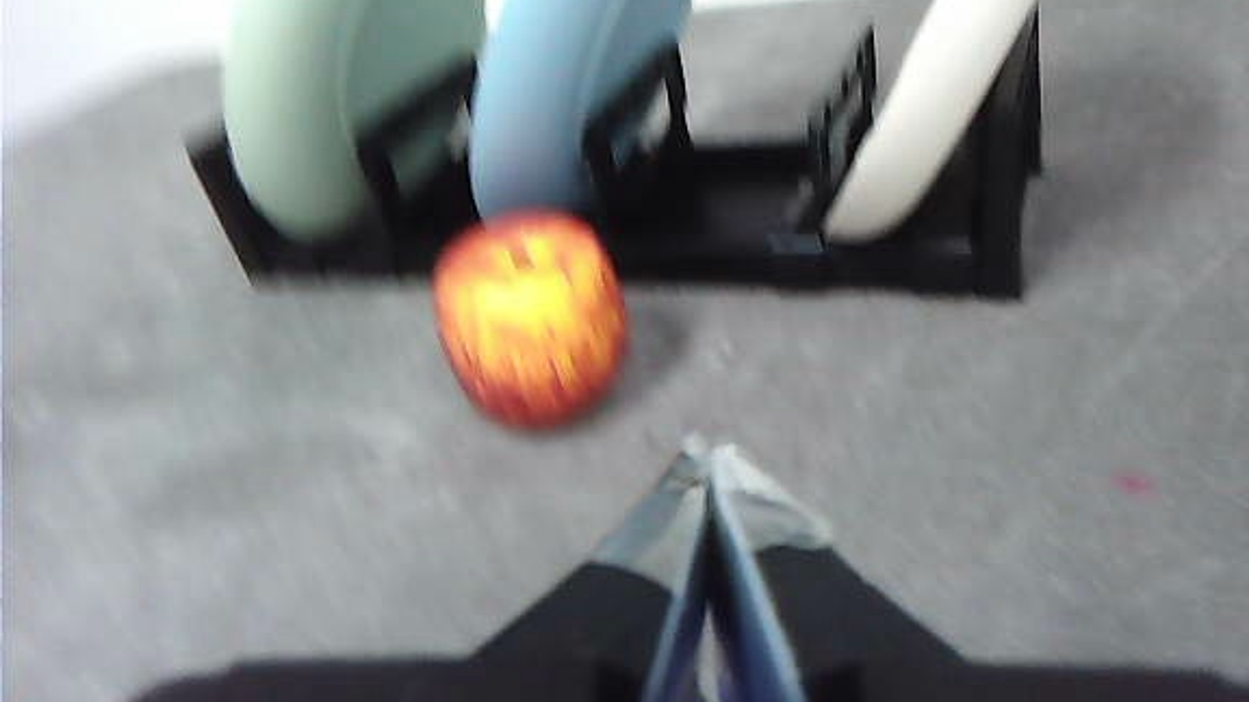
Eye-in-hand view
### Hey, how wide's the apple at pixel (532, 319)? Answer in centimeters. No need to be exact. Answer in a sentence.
The apple at pixel (532, 319) is roughly 7 cm across.

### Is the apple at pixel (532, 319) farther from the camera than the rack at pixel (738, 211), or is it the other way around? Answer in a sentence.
Measured from the camera, the farther of the apple at pixel (532, 319) and the rack at pixel (738, 211) is the rack.

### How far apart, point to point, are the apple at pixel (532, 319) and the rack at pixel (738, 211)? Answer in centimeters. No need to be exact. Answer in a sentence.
Measured point to point, the apple at pixel (532, 319) and the rack at pixel (738, 211) are 17 cm apart.

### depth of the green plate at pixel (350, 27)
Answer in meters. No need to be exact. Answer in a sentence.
The green plate at pixel (350, 27) is at a depth of 0.42 m.

